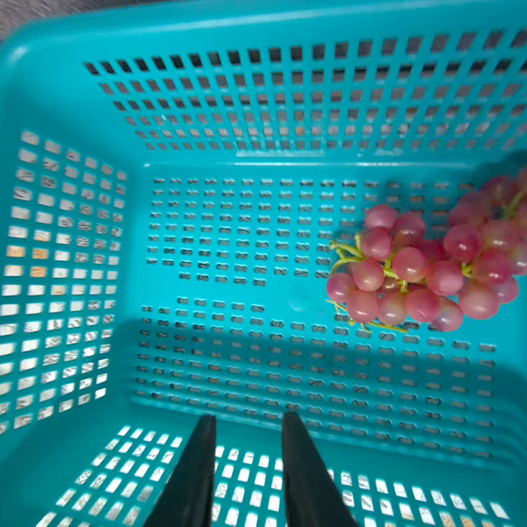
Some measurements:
To reach the teal basket near (196,139), how far do I go left or right, up or down, forward or back? Measure in centimetres.
3.7 cm to the left / 5.9 cm up / 17.4 cm forward.
